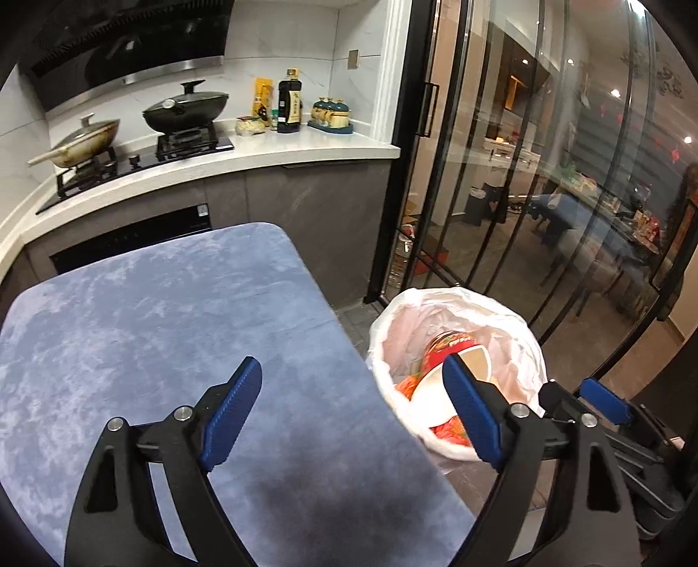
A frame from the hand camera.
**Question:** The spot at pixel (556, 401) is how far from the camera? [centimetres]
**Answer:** 11.5

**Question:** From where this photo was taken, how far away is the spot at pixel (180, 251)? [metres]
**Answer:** 0.393

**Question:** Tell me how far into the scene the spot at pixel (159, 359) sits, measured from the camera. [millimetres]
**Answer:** 241

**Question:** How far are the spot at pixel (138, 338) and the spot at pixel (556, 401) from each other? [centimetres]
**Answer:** 41.3

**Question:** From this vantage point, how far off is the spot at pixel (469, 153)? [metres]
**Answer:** 0.667

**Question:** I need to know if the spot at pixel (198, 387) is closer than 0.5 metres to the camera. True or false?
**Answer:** True.

